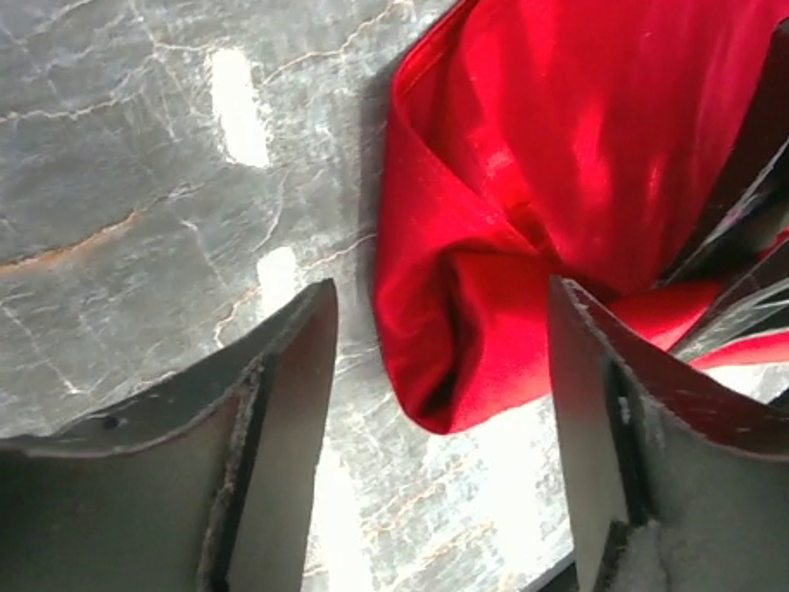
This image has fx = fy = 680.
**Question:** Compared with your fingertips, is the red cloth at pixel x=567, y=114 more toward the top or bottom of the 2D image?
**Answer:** top

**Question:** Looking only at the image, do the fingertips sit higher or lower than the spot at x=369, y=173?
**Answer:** lower

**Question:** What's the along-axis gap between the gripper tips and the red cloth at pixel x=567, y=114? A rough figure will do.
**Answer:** approximately 83mm

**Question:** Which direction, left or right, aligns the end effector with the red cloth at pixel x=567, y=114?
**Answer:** right

